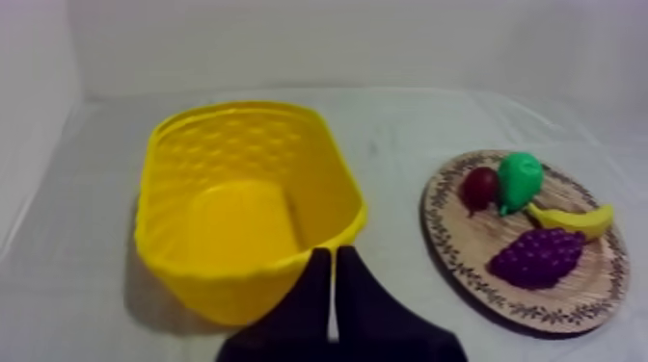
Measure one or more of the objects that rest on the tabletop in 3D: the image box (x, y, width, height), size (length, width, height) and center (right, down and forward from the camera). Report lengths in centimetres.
- yellow plastic basket: [136, 102, 230, 223], [23.7, 19.2, 11.4], [-7.8, 2.8, 37.4] cm

